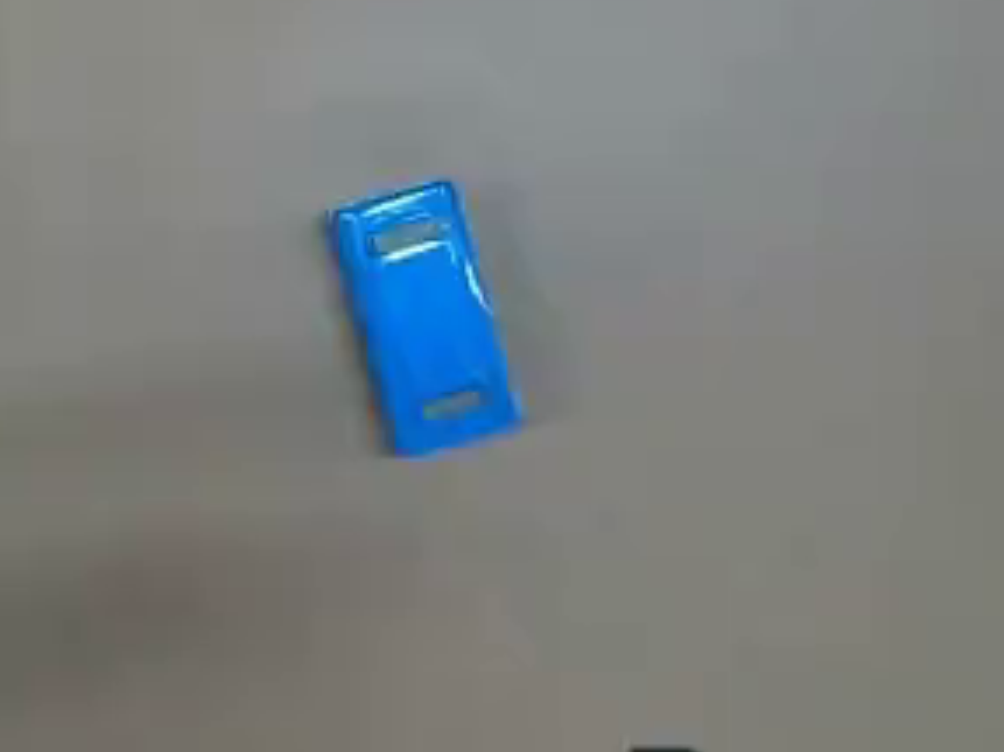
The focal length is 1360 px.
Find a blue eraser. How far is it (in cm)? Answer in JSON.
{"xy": [421, 316], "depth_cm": 55.9}
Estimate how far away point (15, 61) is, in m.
0.585
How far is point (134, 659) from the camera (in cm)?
59.9
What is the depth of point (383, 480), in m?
0.595
